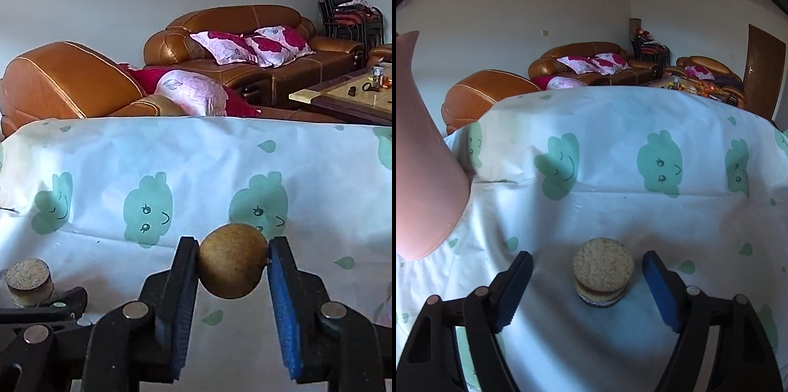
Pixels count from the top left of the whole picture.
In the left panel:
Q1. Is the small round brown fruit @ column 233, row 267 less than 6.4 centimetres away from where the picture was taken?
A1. Nope.

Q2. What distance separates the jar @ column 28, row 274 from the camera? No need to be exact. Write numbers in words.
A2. Twenty centimetres.

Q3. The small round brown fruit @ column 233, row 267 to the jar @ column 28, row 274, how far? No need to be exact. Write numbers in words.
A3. Sixteen centimetres.

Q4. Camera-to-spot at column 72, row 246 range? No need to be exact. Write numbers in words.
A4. Twenty-six centimetres.

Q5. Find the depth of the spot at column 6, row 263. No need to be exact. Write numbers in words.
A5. Twenty-four centimetres.

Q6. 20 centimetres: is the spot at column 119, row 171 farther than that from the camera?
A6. Yep.

